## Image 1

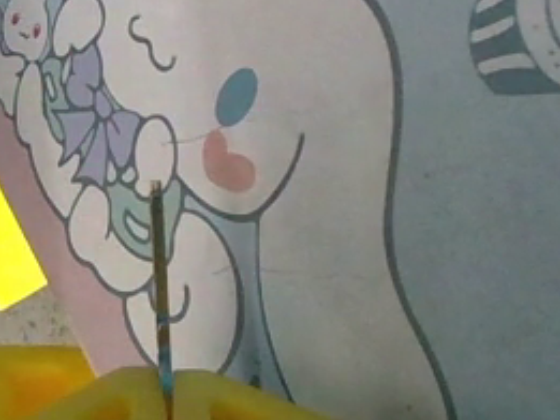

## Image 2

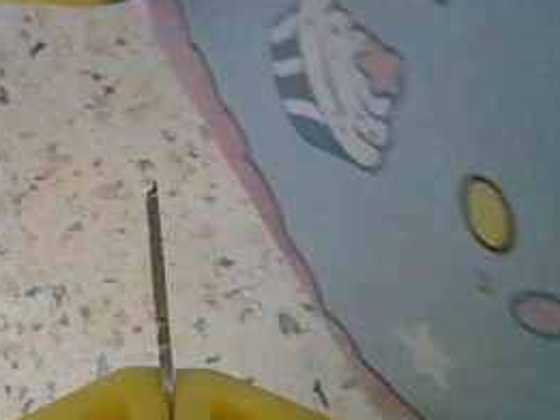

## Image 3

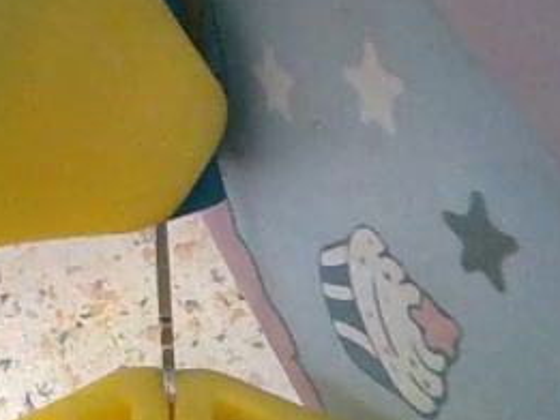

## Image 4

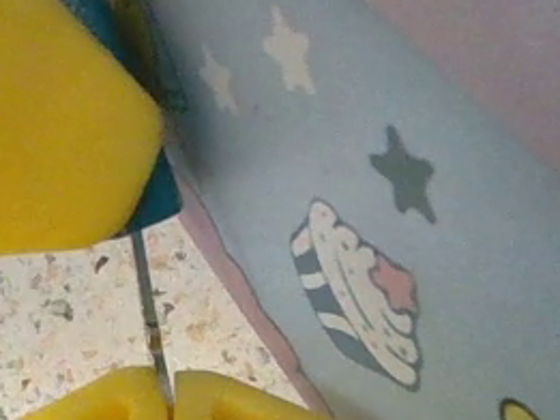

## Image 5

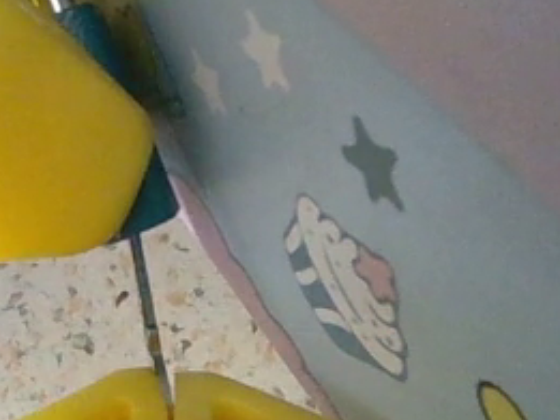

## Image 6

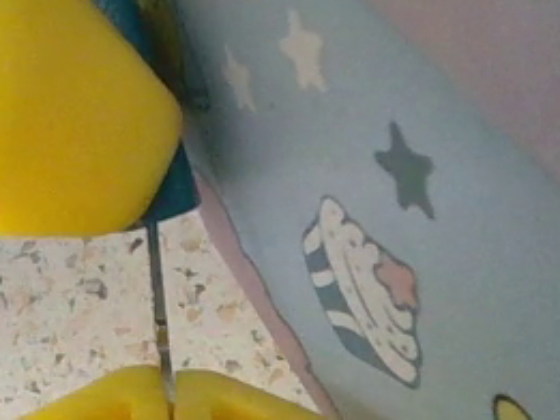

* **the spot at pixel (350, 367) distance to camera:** 84 millimeters
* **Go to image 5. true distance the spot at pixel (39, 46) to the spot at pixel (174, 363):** 104 millimeters
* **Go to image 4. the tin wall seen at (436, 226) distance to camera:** 62 millimeters
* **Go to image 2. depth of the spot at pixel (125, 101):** 157 millimeters
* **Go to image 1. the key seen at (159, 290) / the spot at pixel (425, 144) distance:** 40 millimeters
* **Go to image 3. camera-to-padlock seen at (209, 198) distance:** 84 millimeters
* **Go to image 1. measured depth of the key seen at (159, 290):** 108 millimeters
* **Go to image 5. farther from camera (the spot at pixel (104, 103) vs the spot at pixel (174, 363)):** the spot at pixel (174, 363)
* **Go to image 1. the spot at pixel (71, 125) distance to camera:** 125 millimeters
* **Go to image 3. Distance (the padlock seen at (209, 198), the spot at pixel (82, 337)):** 81 millimeters
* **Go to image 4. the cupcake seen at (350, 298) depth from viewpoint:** 79 millimeters
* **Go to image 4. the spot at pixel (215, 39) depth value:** 77 millimeters
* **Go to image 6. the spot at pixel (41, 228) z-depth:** 76 millimeters
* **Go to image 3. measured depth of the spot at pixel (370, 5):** 64 millimeters
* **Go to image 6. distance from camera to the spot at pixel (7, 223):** 73 millimeters
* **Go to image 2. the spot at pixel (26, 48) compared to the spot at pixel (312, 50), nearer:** the spot at pixel (312, 50)
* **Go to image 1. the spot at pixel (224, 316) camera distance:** 106 millimeters
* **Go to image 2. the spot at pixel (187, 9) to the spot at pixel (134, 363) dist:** 70 millimeters
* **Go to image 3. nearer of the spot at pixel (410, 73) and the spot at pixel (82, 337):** the spot at pixel (410, 73)
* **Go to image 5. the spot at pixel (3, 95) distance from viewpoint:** 68 millimeters
